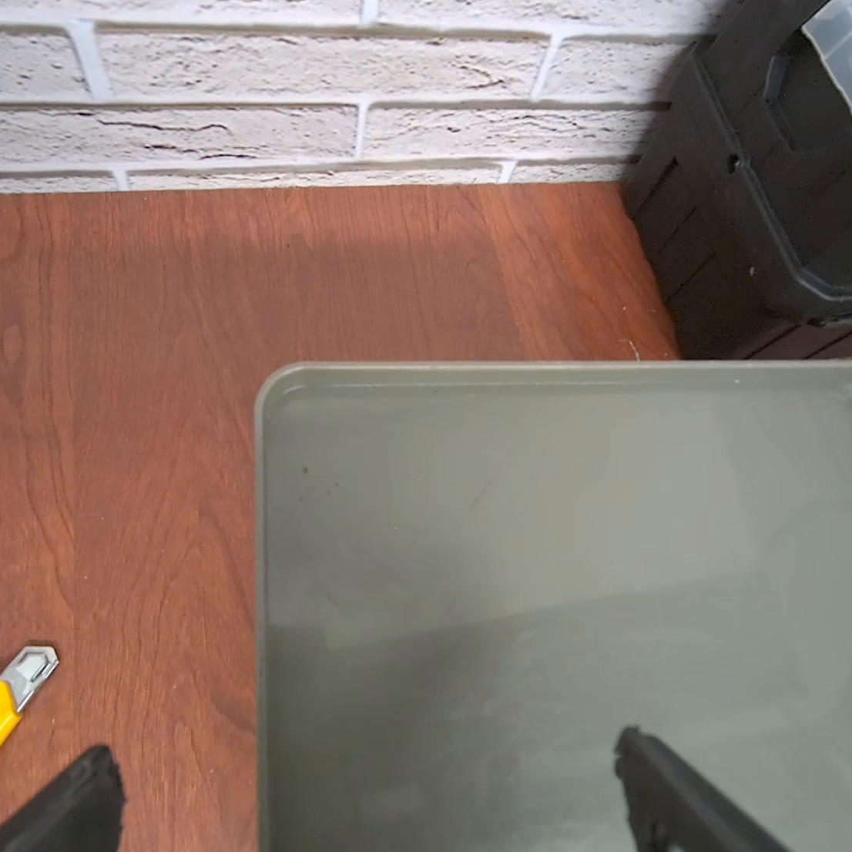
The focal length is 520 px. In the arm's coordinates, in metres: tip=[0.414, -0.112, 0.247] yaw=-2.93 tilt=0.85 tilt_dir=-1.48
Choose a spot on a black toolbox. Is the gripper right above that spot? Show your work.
Black toolbox: at (837, 232)
Going straight down, the gripper lands at: (325, 703)
Gap right in the image ≈ 0.285 m
Gap up in the image ≈ 0.237 m
Image right, in the arm's axes = (cos(yaw), sin(yaw)) = (cos(-2.93), sin(-2.93)) = (-0.978, -0.210)
Image up, in the arm's axes = (-sin(yaw), cos(yaw)) = (0.210, -0.978)
Move = gap right * image right + gap up * image up = 0.285 * (-0.978, -0.210) + 0.237 * (0.210, -0.978) = (-0.229, -0.292) m
Goal = tip + move = (0.414, -0.112) + (-0.229, -0.292) = (0.185, -0.404) m
Length of the move = sqrt((-0.229)^2 + (-0.292)^2) = 0.371 m
Lined up (within 0.02 m)? 0.371 >= 0.02, so no
